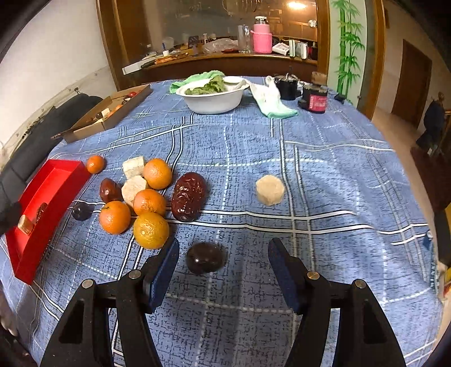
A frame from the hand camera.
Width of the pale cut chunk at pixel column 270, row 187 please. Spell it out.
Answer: Three centimetres.
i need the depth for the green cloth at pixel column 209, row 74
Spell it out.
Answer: Forty-seven centimetres.
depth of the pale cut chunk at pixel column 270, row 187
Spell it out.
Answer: Sixteen centimetres.
